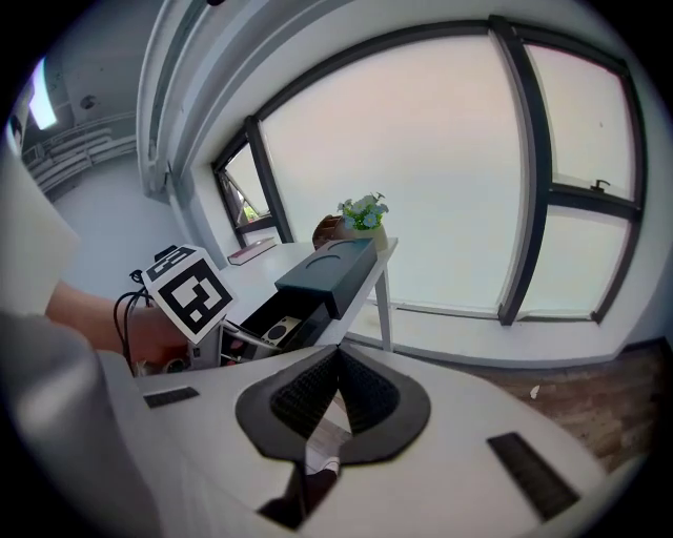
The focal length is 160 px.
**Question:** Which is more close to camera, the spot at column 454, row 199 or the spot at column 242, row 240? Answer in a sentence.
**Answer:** Checking the spot at column 454, row 199 against the spot at column 242, row 240, the one with less depth is the spot at column 454, row 199.

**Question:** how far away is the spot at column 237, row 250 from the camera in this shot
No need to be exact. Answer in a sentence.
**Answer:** The camera's distance to the spot at column 237, row 250 comes out to 70 inches.

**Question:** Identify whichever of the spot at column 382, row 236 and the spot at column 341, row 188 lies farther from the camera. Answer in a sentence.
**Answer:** As for the spot at column 382, row 236 and the spot at column 341, row 188, the farther away is the spot at column 341, row 188.

